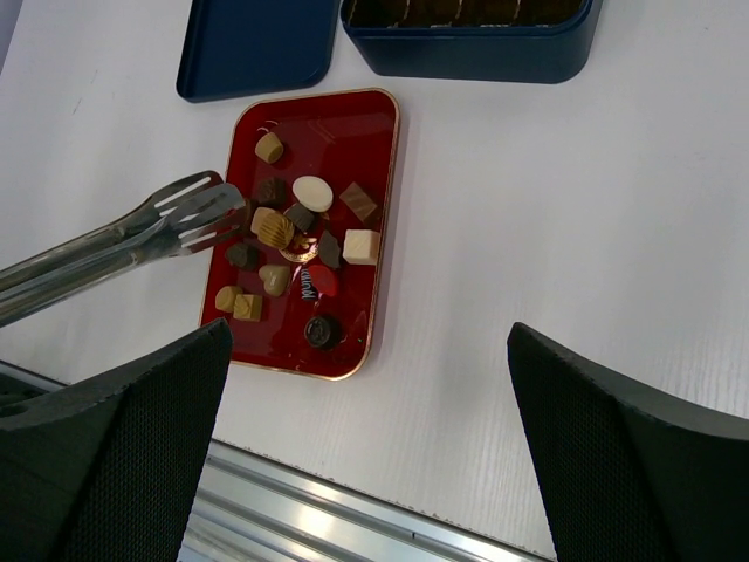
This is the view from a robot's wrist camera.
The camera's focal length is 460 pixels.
[request] From which side should air be blown at the dark blue lid to move it toward the photo's middle, left or right?
a: left
b: right
[reply] a
[request] If the dark blue lid gets towed away from the middle of the image, which side goes last, left or right?
a: left
b: right
[reply] b
